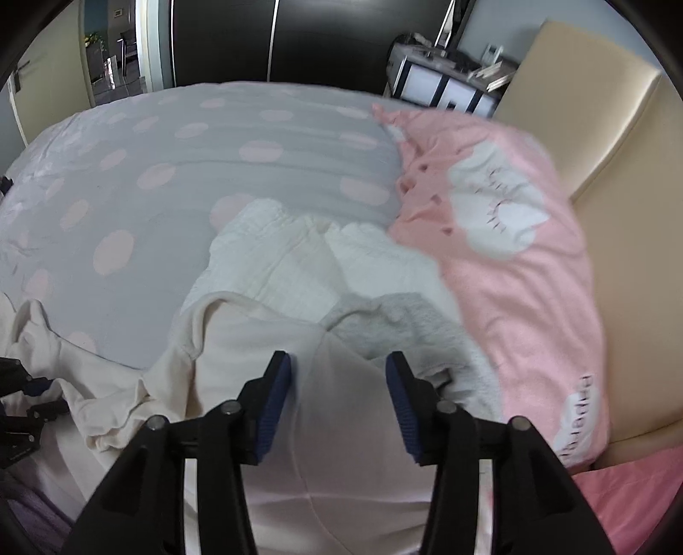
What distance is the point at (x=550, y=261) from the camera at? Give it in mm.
275 mm

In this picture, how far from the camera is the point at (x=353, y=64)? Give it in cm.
106.3 cm

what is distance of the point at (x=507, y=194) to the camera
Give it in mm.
318 mm

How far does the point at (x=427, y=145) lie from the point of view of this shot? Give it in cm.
38.6 cm

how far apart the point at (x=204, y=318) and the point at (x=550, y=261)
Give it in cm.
39.9 cm

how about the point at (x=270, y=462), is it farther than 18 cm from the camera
Nope

